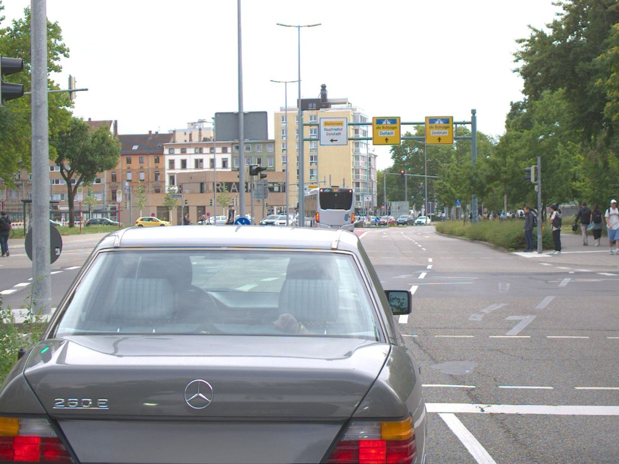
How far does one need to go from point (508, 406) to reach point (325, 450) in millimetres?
6368

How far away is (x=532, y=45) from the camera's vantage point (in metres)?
71.7

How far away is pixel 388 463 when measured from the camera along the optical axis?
4.48 m

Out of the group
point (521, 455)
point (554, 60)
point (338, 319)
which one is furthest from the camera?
point (554, 60)

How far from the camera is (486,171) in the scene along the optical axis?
244 ft

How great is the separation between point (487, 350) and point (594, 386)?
120 inches

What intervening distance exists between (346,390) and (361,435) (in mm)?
159

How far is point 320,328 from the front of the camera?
17.8 ft

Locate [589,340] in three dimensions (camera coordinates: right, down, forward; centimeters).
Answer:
(340, 130, 1613)

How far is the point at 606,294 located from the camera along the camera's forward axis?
24.3 m

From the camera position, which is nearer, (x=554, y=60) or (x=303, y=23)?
(x=554, y=60)

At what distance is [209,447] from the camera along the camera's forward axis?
4.46m

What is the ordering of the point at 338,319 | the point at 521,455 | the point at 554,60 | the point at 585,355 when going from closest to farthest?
the point at 338,319
the point at 521,455
the point at 585,355
the point at 554,60

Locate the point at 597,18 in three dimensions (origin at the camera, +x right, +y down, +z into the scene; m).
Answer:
(14.91, -10.97, 68.52)

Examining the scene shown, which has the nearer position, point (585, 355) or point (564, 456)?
point (564, 456)

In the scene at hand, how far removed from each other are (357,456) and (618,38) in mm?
61635

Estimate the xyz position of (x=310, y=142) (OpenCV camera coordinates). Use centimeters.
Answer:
(7, -513, 7662)

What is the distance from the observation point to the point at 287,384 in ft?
14.7

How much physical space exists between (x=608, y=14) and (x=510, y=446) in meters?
64.0

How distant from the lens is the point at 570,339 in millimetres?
16179

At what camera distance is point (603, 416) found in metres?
10.2

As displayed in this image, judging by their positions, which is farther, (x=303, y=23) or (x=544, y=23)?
(x=303, y=23)

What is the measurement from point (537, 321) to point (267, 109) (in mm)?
26452
